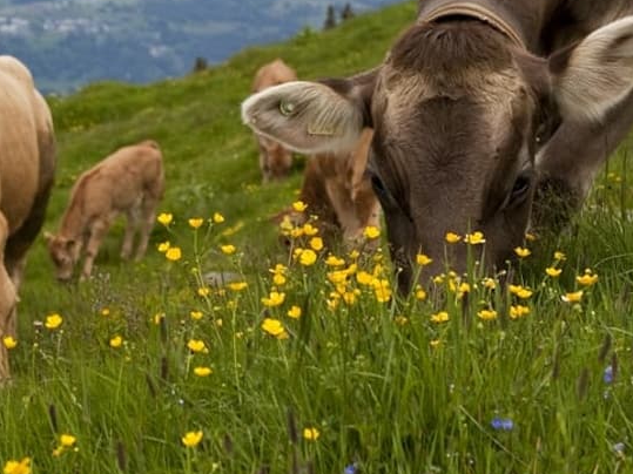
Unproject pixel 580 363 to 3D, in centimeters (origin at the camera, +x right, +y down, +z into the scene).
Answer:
(75, 36, 341)

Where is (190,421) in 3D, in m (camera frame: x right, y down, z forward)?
(-0.35, 0.51, 3.32)

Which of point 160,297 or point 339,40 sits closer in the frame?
point 160,297

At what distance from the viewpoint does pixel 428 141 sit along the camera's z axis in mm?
5213

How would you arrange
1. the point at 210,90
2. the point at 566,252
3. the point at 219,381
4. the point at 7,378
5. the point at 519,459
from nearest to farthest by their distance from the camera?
the point at 519,459, the point at 219,381, the point at 7,378, the point at 566,252, the point at 210,90

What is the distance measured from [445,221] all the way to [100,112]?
33.0 meters

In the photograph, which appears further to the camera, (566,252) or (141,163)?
(141,163)

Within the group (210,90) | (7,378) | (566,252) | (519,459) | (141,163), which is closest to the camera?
(519,459)

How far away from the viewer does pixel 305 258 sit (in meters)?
3.93

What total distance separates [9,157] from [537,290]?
303 inches

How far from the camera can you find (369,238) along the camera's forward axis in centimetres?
512

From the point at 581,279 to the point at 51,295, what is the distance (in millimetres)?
11396

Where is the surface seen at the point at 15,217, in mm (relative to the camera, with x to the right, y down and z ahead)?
(-2998, -193, 11831)

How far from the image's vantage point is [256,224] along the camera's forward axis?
18.7m

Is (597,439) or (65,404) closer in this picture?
(597,439)

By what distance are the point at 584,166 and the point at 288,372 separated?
351cm

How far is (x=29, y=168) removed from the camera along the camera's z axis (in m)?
11.7

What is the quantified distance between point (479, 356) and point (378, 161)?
224cm

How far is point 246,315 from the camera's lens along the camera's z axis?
166 inches

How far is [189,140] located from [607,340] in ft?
90.5

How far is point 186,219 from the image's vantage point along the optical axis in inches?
886

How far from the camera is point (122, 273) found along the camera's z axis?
11373 mm

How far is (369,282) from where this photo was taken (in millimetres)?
3735
